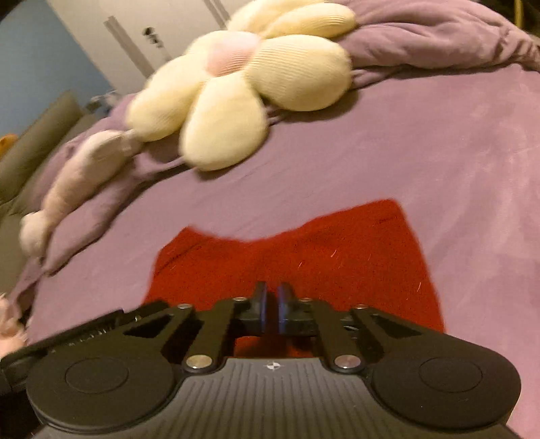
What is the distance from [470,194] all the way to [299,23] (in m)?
0.40

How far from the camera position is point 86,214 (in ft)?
1.79

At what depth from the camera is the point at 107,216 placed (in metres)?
0.55

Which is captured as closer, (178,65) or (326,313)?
(326,313)

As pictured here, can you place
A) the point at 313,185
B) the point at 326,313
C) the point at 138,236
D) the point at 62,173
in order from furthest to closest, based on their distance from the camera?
1. the point at 62,173
2. the point at 138,236
3. the point at 313,185
4. the point at 326,313

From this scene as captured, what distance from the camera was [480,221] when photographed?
176mm

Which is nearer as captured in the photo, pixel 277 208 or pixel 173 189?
pixel 277 208

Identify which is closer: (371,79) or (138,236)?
(371,79)

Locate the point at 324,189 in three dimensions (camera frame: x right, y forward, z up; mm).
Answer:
(61, 295, 47)

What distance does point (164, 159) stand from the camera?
1.627 feet

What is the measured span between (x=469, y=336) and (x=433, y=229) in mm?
104

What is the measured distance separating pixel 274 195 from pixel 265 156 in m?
0.10

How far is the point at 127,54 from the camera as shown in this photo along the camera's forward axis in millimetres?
1526

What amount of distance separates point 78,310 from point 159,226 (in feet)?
0.96

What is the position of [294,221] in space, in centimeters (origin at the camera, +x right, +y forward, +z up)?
(2.4, 28.7, 0.9)

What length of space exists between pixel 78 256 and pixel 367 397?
0.79 meters

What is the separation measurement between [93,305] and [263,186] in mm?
410

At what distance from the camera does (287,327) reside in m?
0.09

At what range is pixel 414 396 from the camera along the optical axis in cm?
4.0

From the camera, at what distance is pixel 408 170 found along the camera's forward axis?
0.25m

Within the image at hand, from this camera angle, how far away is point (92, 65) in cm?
152.3

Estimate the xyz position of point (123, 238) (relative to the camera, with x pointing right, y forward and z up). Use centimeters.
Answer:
(-32.1, 47.3, -2.1)

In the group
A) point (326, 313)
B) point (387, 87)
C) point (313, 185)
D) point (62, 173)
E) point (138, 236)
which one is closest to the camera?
point (326, 313)
